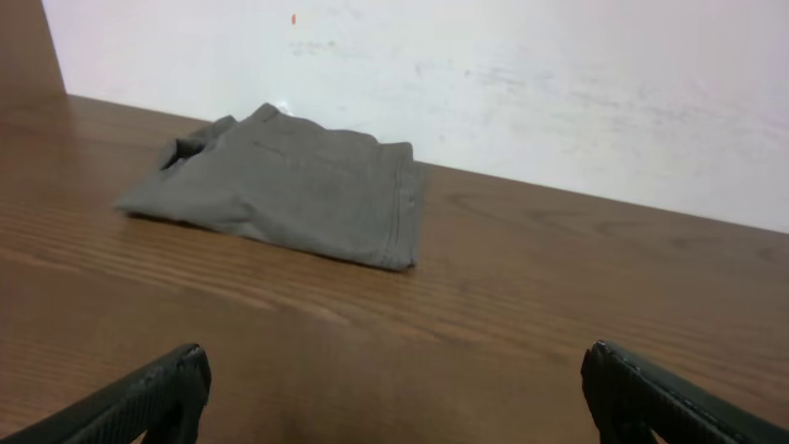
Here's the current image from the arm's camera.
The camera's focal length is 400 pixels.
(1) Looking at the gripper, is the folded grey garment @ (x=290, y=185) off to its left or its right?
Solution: left
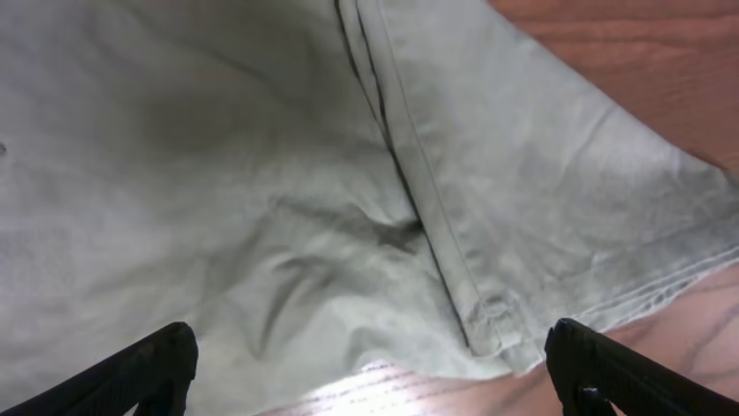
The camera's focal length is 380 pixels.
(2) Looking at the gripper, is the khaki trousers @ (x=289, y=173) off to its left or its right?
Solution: left
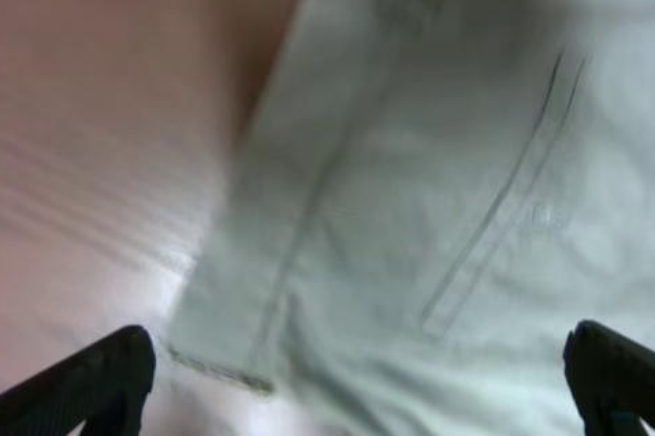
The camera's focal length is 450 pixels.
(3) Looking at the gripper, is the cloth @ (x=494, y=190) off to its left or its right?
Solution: right
